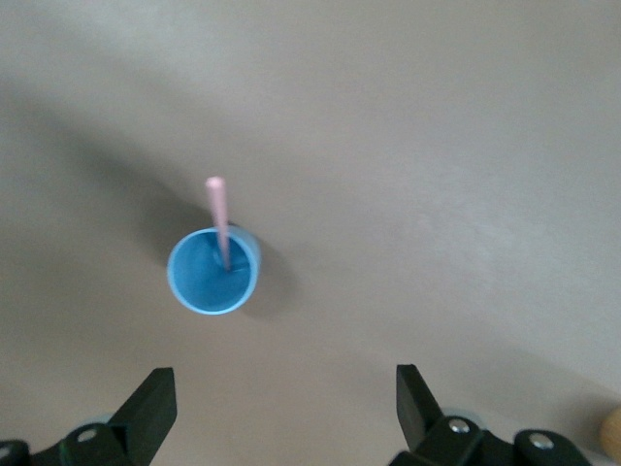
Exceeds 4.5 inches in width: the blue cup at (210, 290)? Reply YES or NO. NO
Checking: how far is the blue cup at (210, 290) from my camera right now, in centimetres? 38.6 centimetres
